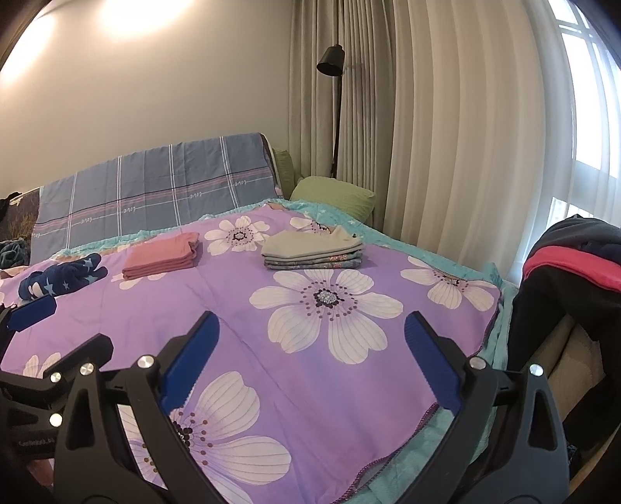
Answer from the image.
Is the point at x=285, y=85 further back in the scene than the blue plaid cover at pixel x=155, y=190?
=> yep
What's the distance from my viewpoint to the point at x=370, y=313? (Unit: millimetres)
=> about 352mm
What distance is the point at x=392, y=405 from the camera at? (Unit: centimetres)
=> about 21cm
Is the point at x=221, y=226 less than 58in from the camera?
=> yep
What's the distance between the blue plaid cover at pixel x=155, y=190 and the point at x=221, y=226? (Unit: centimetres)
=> about 53cm
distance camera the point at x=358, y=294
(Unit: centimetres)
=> about 40cm
